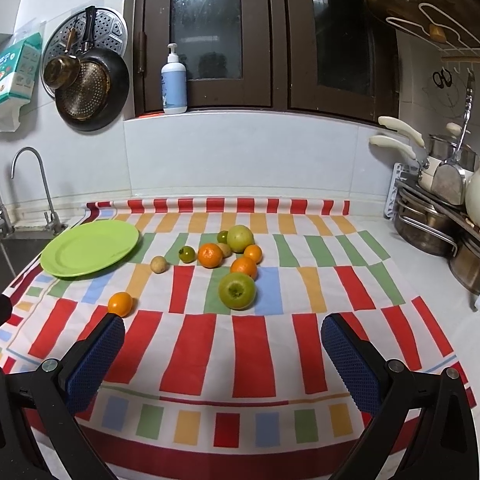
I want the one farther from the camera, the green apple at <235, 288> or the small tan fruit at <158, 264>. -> the small tan fruit
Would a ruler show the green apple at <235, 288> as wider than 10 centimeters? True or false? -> false
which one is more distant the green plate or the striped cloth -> the green plate
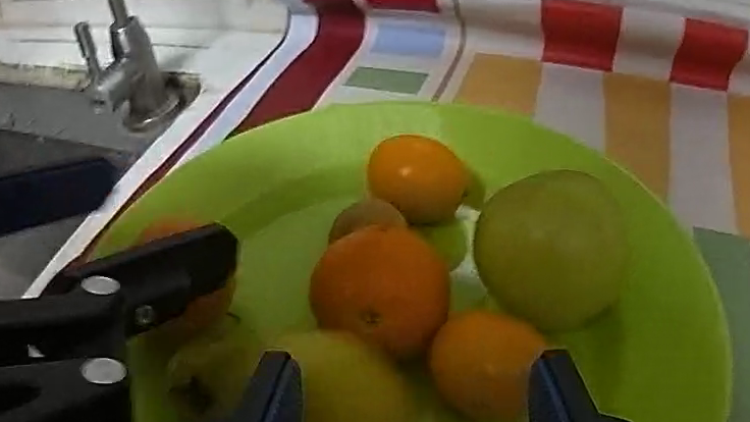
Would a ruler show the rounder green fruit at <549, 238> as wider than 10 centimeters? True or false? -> false
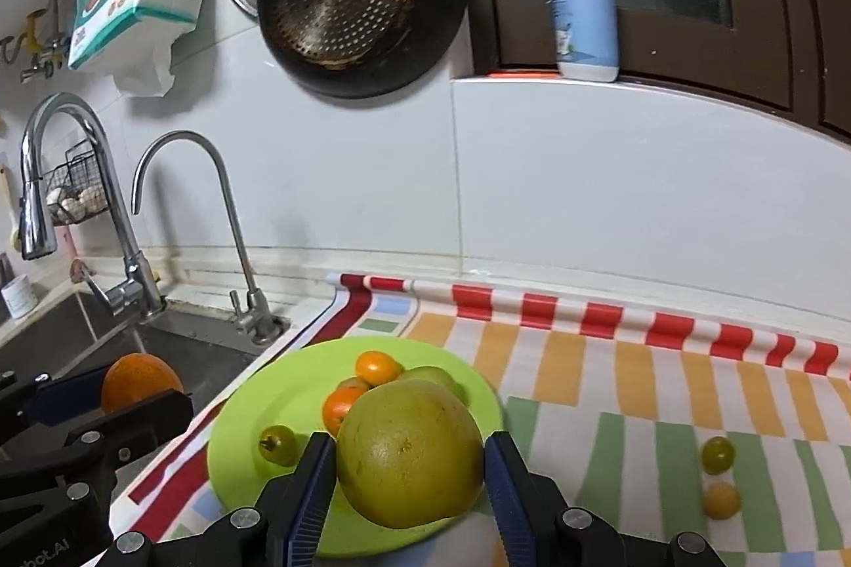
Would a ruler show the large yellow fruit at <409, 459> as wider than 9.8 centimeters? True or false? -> false
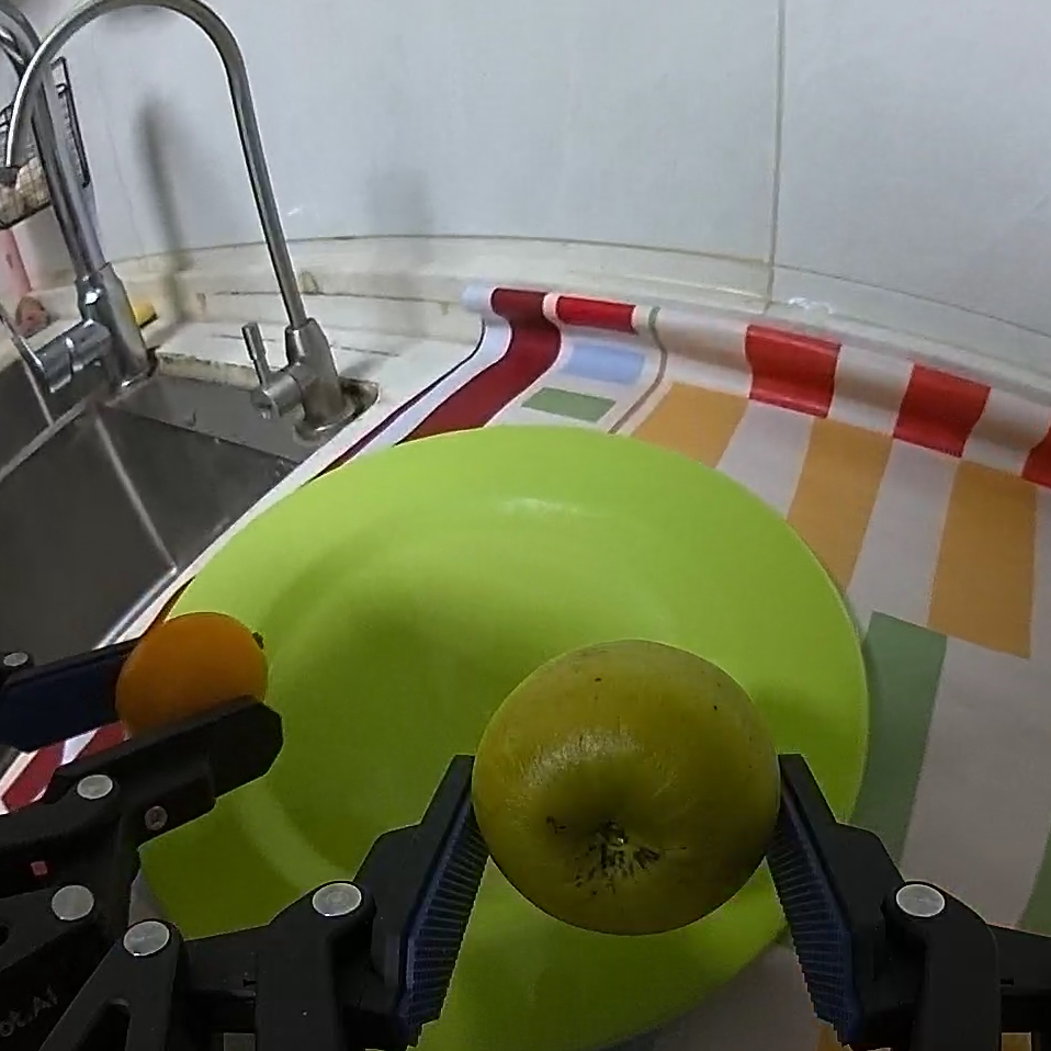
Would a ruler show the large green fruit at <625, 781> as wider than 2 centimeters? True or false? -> true
